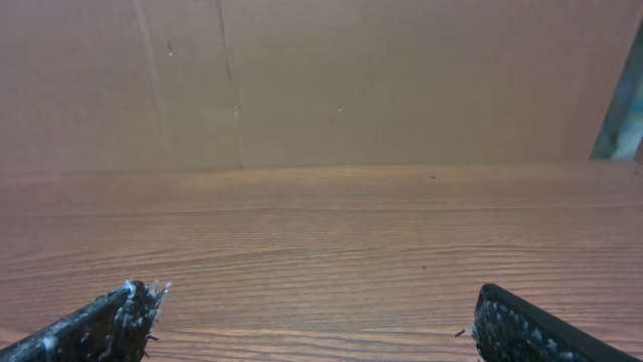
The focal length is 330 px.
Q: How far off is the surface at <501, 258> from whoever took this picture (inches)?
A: 14.6 in or so.
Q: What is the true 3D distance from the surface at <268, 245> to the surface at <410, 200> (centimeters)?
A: They're about 22.8 cm apart.
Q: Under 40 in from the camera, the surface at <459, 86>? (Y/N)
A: Y
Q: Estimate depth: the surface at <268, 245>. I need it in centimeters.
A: 41.6 cm or so.
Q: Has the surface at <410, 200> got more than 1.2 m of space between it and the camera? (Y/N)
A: N
